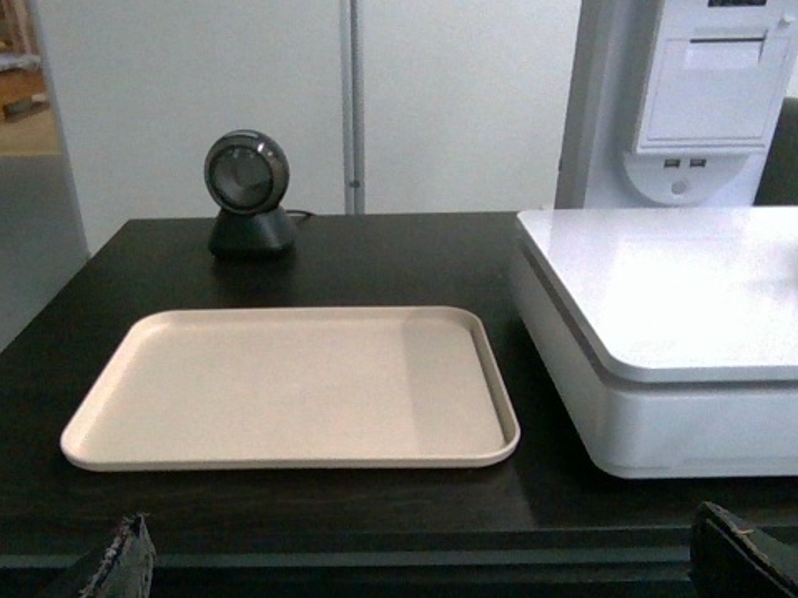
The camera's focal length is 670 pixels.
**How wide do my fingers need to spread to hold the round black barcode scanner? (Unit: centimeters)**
approximately 8.1 centimeters

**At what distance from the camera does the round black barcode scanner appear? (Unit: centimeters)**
approximately 72.1 centimeters

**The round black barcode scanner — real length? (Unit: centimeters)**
approximately 13.3 centimeters

